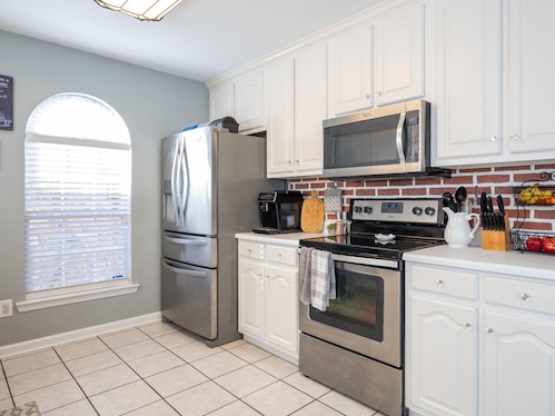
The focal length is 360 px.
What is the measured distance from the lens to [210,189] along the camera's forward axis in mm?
2879

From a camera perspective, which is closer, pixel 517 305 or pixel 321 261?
pixel 517 305

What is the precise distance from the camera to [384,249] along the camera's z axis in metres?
1.91

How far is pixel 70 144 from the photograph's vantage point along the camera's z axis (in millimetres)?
3120

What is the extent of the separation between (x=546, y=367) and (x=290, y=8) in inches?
92.6

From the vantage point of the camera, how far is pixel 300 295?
2.33 meters

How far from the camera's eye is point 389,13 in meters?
2.21

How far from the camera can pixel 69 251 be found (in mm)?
3152

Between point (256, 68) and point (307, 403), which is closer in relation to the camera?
point (307, 403)

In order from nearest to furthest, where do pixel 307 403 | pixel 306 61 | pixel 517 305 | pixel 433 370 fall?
pixel 517 305
pixel 433 370
pixel 307 403
pixel 306 61

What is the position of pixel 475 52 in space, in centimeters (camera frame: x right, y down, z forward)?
(105, -82, 184)

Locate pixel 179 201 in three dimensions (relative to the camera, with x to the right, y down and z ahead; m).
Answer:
(-0.84, -0.06, 3.21)

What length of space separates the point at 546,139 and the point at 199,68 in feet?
9.47

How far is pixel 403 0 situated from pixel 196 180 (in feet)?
6.46

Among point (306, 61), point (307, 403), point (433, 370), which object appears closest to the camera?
point (433, 370)

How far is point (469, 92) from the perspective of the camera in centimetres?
187

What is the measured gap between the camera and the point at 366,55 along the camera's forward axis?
7.73ft

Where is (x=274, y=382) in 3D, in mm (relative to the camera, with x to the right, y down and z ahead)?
(-16, 1114, 2372)

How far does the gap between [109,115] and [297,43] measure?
5.94 feet

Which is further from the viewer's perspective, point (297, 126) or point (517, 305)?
point (297, 126)

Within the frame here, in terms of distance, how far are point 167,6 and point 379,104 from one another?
145 cm

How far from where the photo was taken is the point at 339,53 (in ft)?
8.28

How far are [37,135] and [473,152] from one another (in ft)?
10.3
